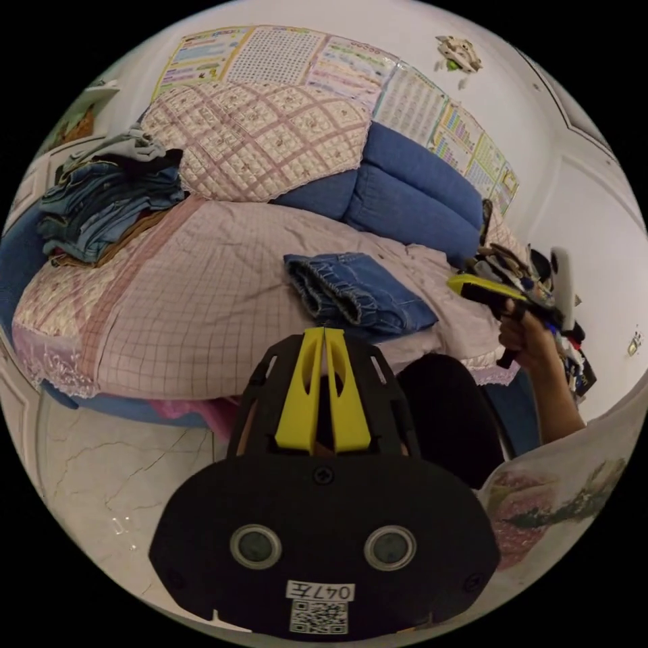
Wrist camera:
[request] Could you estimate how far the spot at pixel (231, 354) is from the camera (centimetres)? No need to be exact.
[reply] 48 centimetres
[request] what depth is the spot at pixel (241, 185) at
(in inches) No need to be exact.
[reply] 44 inches
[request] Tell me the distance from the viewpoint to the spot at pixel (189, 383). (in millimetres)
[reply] 390 millimetres
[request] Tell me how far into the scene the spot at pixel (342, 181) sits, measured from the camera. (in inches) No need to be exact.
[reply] 53 inches
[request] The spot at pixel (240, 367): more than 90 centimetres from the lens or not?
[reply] No
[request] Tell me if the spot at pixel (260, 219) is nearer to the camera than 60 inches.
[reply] Yes
